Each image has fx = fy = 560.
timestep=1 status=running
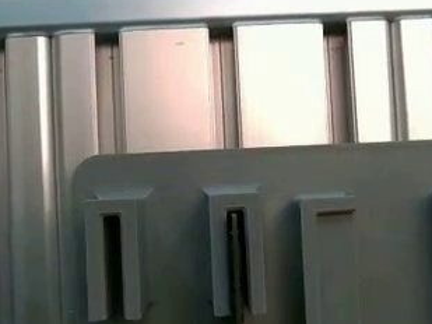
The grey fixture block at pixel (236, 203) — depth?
The distance from the camera to the grey fixture block at pixel (236, 203) is 0.163 metres.

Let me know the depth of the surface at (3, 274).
The surface at (3, 274) lies at roughly 0.184 metres from the camera.

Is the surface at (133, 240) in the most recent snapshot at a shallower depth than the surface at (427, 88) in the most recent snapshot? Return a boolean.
True

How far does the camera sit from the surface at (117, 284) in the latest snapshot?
The estimated depth of the surface at (117, 284) in the latest snapshot from the camera is 0.174 metres.

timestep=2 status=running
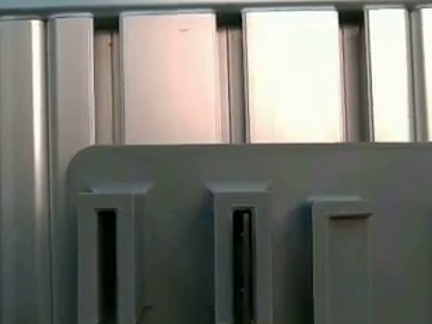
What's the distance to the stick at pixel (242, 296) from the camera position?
By my estimate, the stick at pixel (242, 296) is 0.148 metres from the camera.

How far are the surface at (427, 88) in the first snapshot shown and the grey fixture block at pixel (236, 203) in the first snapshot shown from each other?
The grey fixture block at pixel (236, 203) in the first snapshot shown lies at a distance from the surface at (427, 88) in the first snapshot shown of about 0.083 metres.

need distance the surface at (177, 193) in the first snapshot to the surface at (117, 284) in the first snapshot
The estimated distance from the surface at (117, 284) in the first snapshot to the surface at (177, 193) in the first snapshot is 0.035 metres.

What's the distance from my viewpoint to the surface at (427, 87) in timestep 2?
The depth of the surface at (427, 87) in timestep 2 is 0.181 metres.

